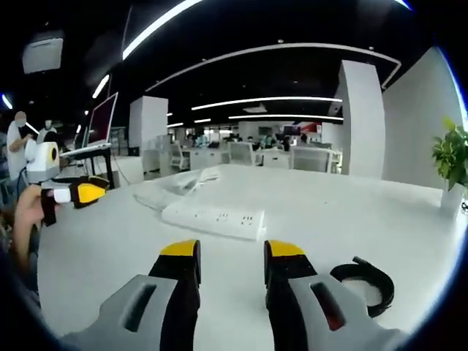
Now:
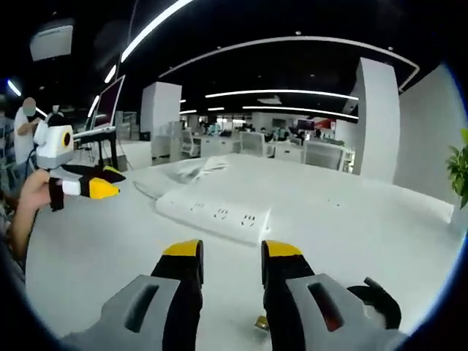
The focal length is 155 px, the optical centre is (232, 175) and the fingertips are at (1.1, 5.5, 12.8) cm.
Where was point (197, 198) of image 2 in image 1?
[198, 207]
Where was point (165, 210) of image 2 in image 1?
[170, 219]
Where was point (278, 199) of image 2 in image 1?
[271, 203]
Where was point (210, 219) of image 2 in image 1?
[213, 223]
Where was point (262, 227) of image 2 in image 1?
[258, 225]
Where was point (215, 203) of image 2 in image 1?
[216, 209]
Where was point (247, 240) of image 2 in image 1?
[247, 237]
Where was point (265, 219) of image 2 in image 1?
[261, 219]
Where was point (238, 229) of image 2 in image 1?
[238, 229]
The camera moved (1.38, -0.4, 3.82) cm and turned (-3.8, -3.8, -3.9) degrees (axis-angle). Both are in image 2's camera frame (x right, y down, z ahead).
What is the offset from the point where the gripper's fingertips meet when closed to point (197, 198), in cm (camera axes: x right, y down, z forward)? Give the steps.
In image 1: (198, 207)
Lens distortion: too large to triangulate
Estimated depth ≈ 28.5 cm
Right of the camera ≈ -6.7 cm
Down from the camera ≈ 4.4 cm
Offset = (right, down, depth) - fingertips = (-6.7, 4.4, 28.5) - (1.1, 5.5, 12.8) = (-7.8, -1.1, 15.7) cm
Is that point where the fingertips would close? no
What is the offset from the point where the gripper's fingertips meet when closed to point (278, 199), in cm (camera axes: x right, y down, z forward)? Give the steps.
In image 1: (271, 203)
Lens distortion: small
With the camera's turn undone = (271, 203) rotated by (3.8, 3.8, 3.9) degrees = (280, 196)
Shift in y = 196 - 199 = -3 px, too small to triangulate
Estimated depth ≈ 36.6 cm
Right of the camera ≈ 11.3 cm
Down from the camera ≈ 6.1 cm
Offset = (right, down, depth) - fingertips = (11.3, 6.1, 36.6) - (1.1, 5.5, 12.8) = (10.2, 0.6, 23.8) cm
Is that point where the fingertips would close? no
